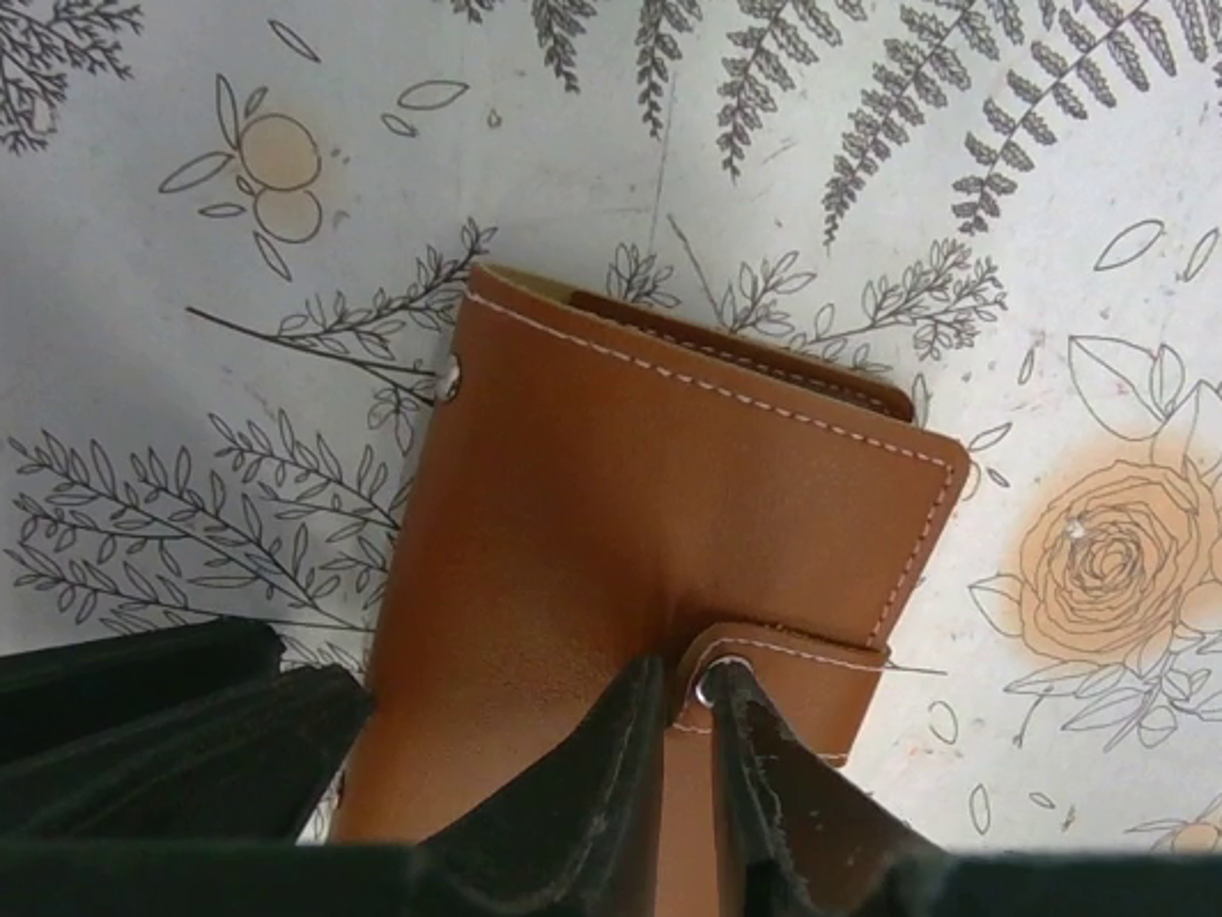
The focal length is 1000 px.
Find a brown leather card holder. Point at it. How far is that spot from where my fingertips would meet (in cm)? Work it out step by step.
Where the fingertips would meet: pixel (686, 685), depth ≈ 14.9 cm
Brown leather card holder: pixel (685, 492), depth ≈ 14.4 cm
Forward = object depth − fingertip depth = 14.4 − 14.9 = -0.5 cm
Right of the fingertips ≈ 0.0 cm
Down from the fingertips ≈ -2.8 cm
Total distance = √(forward² + right² + down²) = √((-0.5)² + 0.0² + (-2.8)²) = 2.8 cm
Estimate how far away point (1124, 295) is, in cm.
16.2
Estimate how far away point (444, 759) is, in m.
0.16
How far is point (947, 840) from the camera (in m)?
0.20
